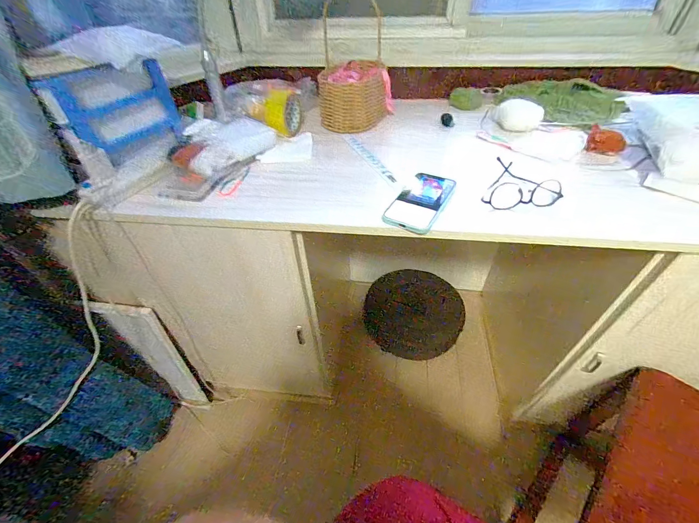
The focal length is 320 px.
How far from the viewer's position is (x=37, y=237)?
0.502 m

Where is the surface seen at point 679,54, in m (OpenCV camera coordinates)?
(0.861, -0.541, 0.827)

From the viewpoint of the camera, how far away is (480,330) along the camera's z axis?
1.400 m

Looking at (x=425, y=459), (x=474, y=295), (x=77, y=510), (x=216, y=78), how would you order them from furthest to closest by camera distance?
(x=474, y=295) > (x=425, y=459) > (x=77, y=510) > (x=216, y=78)

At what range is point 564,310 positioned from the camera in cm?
117.7

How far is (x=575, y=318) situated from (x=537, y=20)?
97.4cm

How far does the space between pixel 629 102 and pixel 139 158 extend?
1.016 meters

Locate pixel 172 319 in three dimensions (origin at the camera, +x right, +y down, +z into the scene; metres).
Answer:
(-0.492, 0.162, 0.880)

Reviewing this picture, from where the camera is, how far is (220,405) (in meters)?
1.092

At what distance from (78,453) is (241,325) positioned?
1.610ft

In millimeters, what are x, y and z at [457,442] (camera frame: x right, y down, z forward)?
(401, 674, 1178)

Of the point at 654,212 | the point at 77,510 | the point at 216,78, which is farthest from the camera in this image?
the point at 77,510

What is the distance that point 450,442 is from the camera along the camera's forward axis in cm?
118.2

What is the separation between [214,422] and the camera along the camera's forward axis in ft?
3.575

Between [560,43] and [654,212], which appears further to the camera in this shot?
[560,43]

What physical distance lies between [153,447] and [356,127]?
44.26 inches

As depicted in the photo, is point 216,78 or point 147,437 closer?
point 216,78

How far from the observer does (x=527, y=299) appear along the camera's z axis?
50.20 inches

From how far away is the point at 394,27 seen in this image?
87.2 cm

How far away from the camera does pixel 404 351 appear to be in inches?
51.09

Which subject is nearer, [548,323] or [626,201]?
[626,201]

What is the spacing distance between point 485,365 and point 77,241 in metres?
1.423

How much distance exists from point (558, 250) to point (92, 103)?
1421 millimetres
